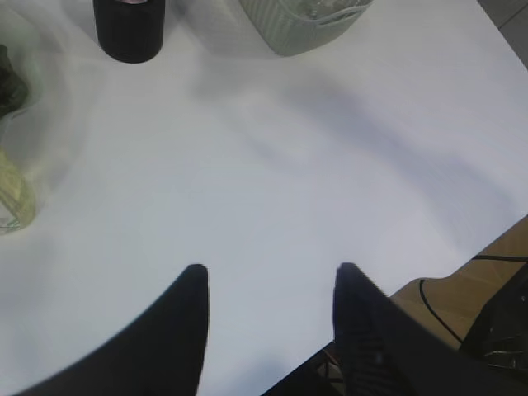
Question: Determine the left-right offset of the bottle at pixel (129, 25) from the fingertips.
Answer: left 15.4 cm

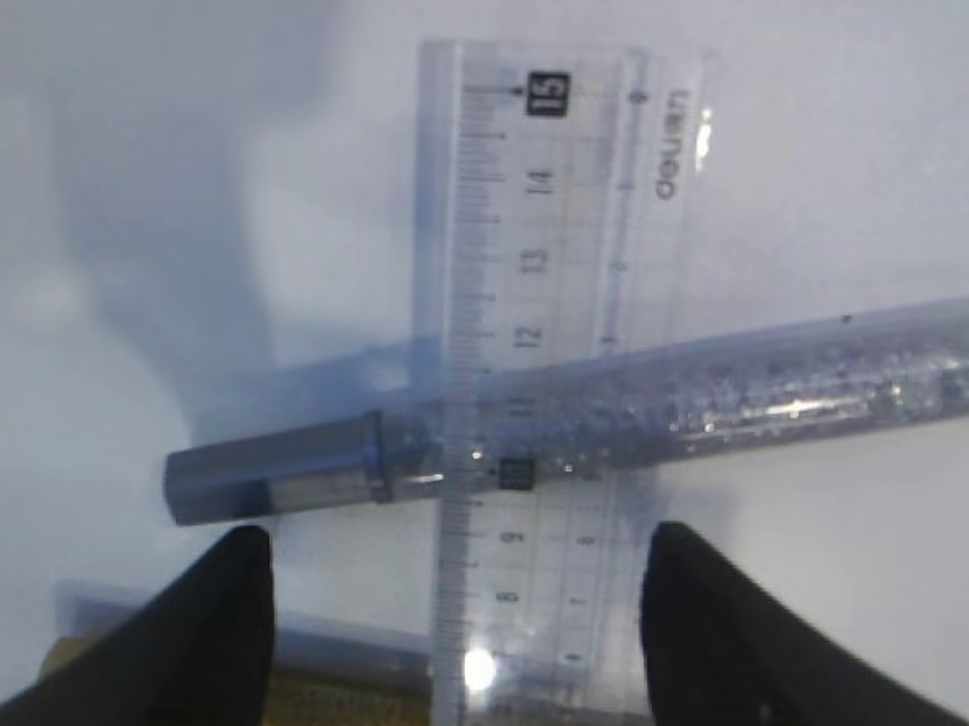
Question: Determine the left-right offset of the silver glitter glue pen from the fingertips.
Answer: right 5.6 cm

